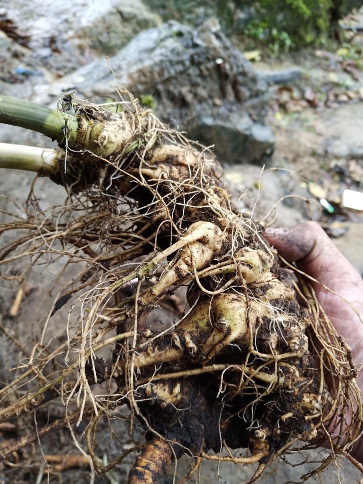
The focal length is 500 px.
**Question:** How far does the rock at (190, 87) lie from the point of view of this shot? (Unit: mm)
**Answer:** The rock at (190, 87) sits about 1015 mm away.

